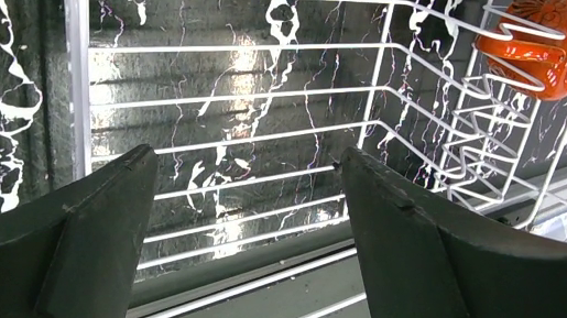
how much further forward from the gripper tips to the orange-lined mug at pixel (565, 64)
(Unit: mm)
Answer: approx. 121 millimetres
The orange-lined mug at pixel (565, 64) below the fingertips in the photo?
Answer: no
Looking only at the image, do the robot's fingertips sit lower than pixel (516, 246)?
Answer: no
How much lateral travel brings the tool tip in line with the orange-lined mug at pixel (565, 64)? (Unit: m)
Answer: 0.212 metres right
